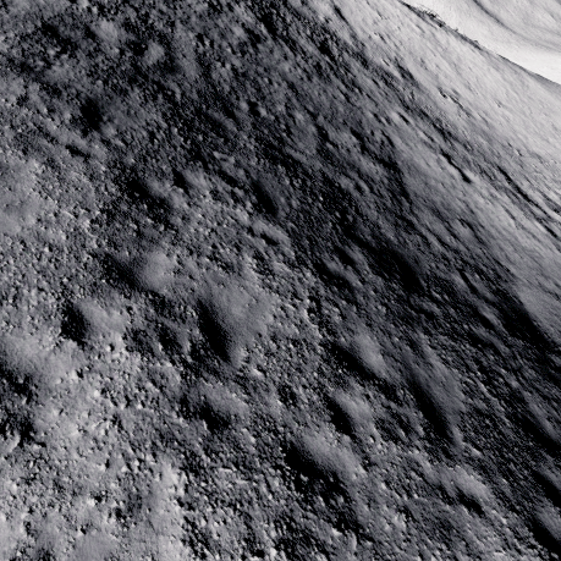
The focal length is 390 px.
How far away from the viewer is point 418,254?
36.3 feet

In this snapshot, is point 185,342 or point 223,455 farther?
point 185,342

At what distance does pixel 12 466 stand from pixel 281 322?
162 inches

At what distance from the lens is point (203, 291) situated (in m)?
6.87

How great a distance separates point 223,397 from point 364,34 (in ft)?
88.7

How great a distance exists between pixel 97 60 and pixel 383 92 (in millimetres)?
15519

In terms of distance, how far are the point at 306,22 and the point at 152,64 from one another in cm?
1397

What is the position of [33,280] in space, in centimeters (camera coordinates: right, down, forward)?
(-350, -1, 580)

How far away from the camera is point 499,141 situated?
934 inches

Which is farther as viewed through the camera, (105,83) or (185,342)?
(105,83)

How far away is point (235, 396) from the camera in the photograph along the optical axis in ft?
18.9

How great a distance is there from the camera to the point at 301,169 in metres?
11.3

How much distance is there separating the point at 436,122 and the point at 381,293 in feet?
56.2

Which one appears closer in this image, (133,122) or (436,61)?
(133,122)

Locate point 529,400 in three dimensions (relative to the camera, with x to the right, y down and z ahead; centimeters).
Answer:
(543, 259, 827)

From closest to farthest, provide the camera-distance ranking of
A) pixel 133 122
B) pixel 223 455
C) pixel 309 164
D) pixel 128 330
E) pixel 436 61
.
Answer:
1. pixel 223 455
2. pixel 128 330
3. pixel 133 122
4. pixel 309 164
5. pixel 436 61

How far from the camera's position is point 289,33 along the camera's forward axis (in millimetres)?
19135

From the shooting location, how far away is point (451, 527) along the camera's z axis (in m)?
5.59

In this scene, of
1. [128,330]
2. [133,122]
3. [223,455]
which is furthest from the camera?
[133,122]

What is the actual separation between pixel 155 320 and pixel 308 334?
2.63 meters

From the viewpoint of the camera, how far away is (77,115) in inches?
335

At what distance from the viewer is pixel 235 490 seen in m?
4.89

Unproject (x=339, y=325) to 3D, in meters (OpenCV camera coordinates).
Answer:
(1.15, 0.87, 7.53)
